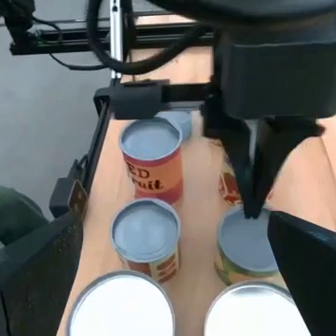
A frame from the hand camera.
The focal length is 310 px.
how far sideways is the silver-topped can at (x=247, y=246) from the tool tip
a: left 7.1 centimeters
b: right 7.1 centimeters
b: right 7.1 centimeters
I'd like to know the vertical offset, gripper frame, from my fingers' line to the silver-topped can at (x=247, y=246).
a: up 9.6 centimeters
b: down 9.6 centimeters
b: down 9.6 centimeters
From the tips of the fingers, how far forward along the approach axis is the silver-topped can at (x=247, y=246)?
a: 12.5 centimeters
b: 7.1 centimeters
a: 12.5 centimeters
